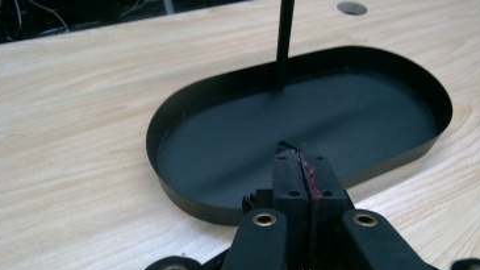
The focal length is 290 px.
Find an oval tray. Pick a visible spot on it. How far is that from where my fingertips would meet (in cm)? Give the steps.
Where the fingertips would meet: pixel (295, 174), depth ≈ 11.2 cm
Oval tray: pixel (359, 109), depth ≈ 30.7 cm
Forward = object depth − fingertip depth = 30.7 − 11.2 = 19.5 cm
Right of the fingertips ≈ 8.8 cm
Down from the fingertips ≈ -5.8 cm
Distance = √(forward² + right² + down²) = √(19.5² + 8.8² + (-5.8)²) = 22.2 cm
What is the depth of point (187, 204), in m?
0.209
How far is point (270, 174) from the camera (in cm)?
25.0
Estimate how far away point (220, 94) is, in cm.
29.8
